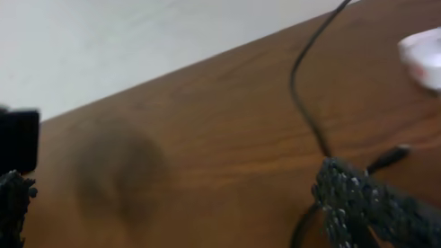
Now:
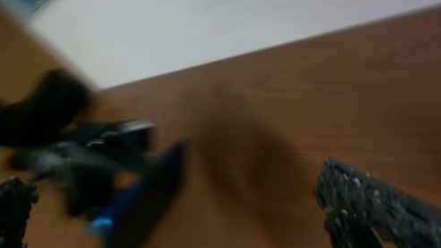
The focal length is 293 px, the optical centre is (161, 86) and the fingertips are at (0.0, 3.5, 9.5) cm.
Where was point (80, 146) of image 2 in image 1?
out of view
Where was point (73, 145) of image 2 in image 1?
out of view
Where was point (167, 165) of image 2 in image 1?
[19, 118]
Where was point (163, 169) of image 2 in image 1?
[13, 119]
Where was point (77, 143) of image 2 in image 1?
out of view
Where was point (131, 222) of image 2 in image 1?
out of view
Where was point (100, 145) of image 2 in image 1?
out of view
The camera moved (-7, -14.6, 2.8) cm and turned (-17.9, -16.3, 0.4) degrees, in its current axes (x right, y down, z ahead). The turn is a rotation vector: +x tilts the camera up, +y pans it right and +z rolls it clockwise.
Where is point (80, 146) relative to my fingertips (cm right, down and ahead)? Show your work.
Same point in image 1: out of view, so can't triangulate
Estimated depth ≈ 27.7 cm
Right of the camera = (x - centre x) * depth / focal length = (80 - 161) * 27.7 / 293 = -7.7 cm
Down from the camera = (y - centre y) * depth / focal length = (146 - 86) * 27.7 / 293 = 5.7 cm
From the fingertips = (right, down, depth) - fingertips = (-7.7, 5.7, 27.7) - (0.0, 3.5, 9.5) = (-7.7, 2.2, 18.2) cm
Would closing now pinch that exact spot? no
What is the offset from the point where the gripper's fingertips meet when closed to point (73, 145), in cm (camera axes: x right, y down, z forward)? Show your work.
Same point in image 1: out of view, so can't triangulate
Estimated depth ≈ 27.7 cm
Right of the camera = (x - centre x) * depth / focal length = (73 - 161) * 27.7 / 293 = -8.3 cm
Down from the camera = (y - centre y) * depth / focal length = (145 - 86) * 27.7 / 293 = 5.6 cm
From the fingertips = (right, down, depth) - fingertips = (-8.3, 5.6, 27.7) - (0.0, 3.5, 9.5) = (-8.3, 2.1, 18.2) cm
Would closing now pinch that exact spot? no
